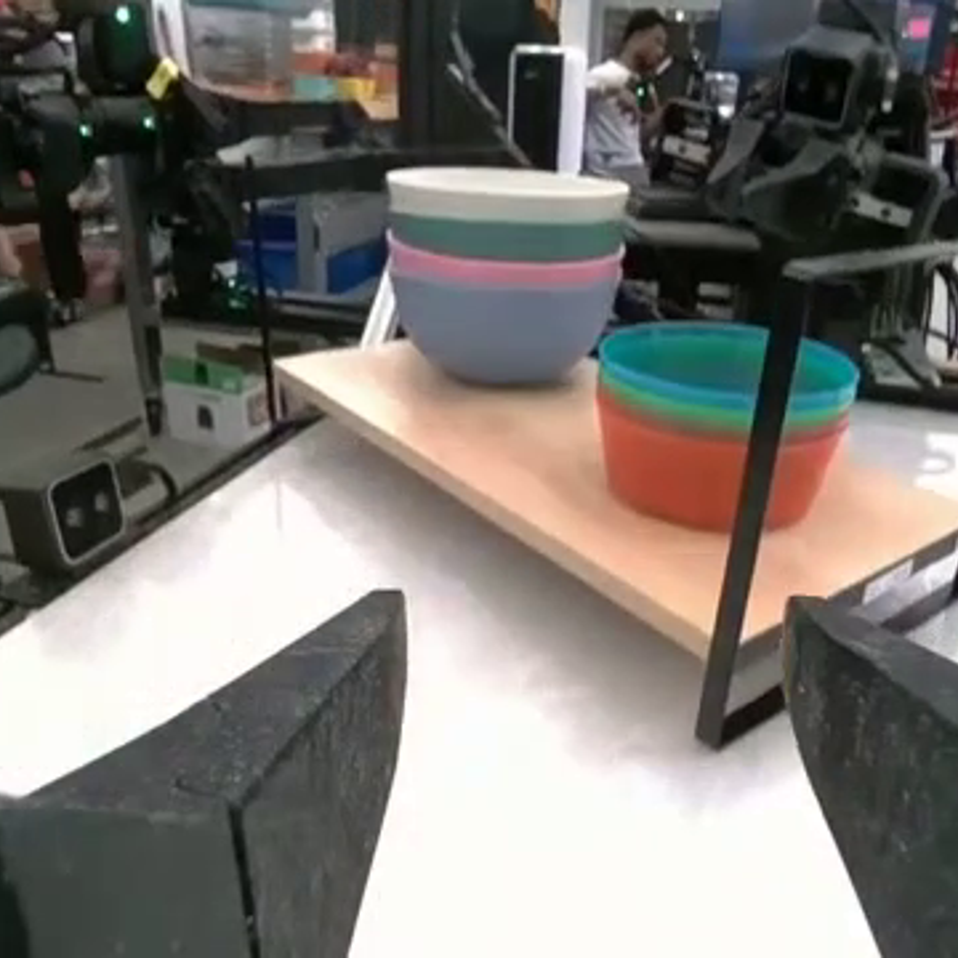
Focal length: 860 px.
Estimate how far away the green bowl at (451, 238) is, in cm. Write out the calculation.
Real size ≈ 13.6 cm
Edges: (394, 235), (620, 244)
Size in the image = √((620 - 394)² + (244 - 235)²) = 226 px
Distance from the camera = focal length × real size / size in the image = 860 × 13.6 / 226 = 51.8 cm
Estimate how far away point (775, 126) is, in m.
0.550
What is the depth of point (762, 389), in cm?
27.0
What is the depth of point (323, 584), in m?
0.435
